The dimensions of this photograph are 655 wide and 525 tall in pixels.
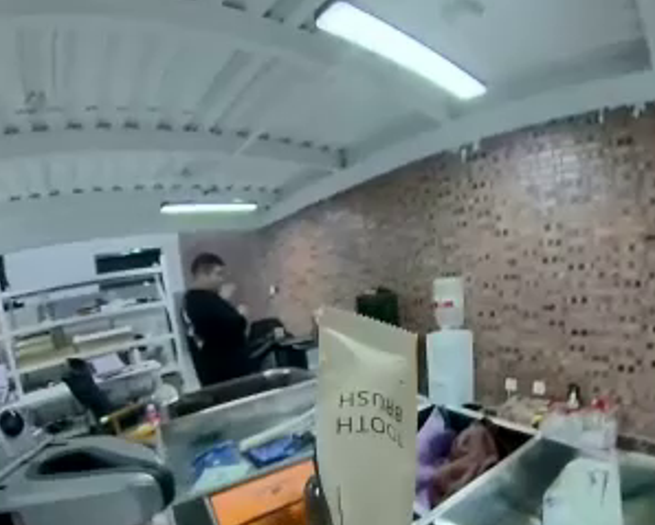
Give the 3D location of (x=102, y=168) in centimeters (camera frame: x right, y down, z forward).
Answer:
(-369.3, -177.5, 524.8)

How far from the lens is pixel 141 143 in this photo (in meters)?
4.272

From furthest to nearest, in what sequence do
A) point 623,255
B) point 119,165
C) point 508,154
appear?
point 119,165
point 508,154
point 623,255

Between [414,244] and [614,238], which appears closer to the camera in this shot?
[614,238]

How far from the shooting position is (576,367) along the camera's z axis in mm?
2923

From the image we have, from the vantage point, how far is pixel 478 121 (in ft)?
13.119

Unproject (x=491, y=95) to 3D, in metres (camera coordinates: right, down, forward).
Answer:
(1.887, -2.123, 3.838)

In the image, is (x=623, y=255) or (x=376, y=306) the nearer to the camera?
(x=623, y=255)

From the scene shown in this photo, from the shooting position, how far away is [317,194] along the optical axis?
21.750 ft

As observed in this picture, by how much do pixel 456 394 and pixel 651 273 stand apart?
8.566 feet

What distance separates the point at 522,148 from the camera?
11.796 feet

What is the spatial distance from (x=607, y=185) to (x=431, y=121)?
2428mm

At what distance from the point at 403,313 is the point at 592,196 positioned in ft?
9.774

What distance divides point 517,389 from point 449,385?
2.853 ft

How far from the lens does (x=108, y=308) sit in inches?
237.34

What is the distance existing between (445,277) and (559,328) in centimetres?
164.8

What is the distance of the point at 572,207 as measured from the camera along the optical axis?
3.124 meters

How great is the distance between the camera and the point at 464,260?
4.172 metres

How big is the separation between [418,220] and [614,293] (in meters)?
2.696

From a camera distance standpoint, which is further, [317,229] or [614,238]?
[317,229]

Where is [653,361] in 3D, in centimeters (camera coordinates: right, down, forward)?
(319.8, 70.0, 230.7)

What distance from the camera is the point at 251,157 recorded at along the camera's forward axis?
526.6 cm

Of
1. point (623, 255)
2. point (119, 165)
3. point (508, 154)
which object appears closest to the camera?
point (623, 255)
